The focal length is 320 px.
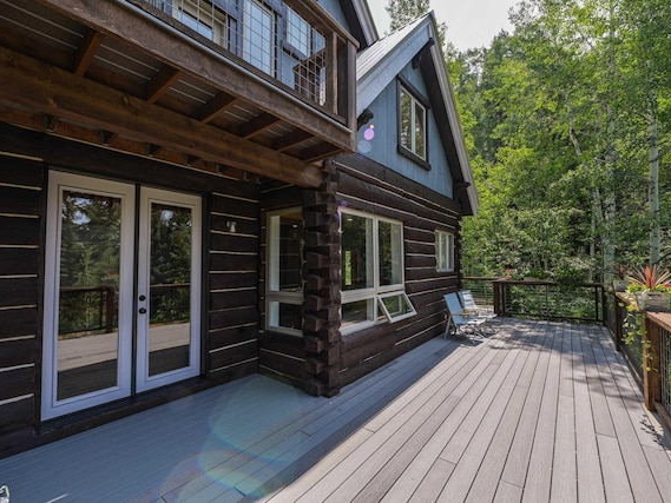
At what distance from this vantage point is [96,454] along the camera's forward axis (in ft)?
7.47

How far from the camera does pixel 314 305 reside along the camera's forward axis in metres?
3.44

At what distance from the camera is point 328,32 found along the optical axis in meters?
2.61

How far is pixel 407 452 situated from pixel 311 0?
3.45m

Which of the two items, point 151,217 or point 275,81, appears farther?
point 151,217

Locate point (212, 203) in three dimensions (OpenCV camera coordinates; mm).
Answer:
(-1381, -543, 3527)

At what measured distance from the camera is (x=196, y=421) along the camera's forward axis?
2.77m

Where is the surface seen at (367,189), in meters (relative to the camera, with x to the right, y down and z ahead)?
(0.42, -0.84, 4.26)

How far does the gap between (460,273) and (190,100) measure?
714 cm

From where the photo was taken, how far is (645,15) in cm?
677

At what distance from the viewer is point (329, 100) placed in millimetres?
2753

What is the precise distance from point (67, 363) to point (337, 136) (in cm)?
309

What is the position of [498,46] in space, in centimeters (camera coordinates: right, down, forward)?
(850, -1077, 1694)

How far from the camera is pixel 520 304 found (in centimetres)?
856

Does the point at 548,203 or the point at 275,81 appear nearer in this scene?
the point at 275,81

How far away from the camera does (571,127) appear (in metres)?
9.68

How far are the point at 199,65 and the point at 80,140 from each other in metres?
1.53

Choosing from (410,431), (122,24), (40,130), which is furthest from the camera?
(410,431)

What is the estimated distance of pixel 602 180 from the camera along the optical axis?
7984 mm

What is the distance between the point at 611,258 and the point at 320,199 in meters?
8.71

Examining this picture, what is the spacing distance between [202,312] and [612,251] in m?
9.76

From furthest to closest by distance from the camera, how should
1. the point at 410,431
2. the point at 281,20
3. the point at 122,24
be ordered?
the point at 281,20 → the point at 410,431 → the point at 122,24

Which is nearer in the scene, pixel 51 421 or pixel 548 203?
pixel 51 421
